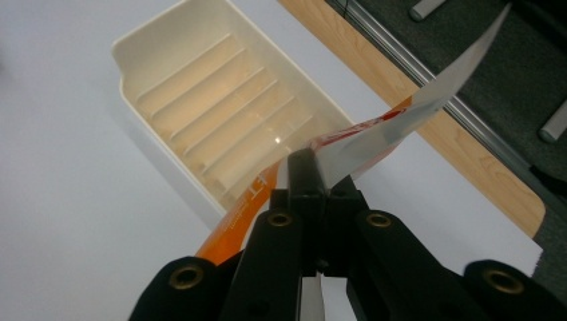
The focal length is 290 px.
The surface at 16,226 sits 29.3 cm from the camera.
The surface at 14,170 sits 30.7 cm from the camera.
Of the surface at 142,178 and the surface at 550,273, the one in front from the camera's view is the surface at 142,178.
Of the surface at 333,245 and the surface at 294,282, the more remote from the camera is the surface at 333,245.
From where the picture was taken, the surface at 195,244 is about 31.3 cm away.
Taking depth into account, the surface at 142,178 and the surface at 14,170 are 13.0 cm apart.
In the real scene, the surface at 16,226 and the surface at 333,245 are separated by 35.7 cm, point to point.
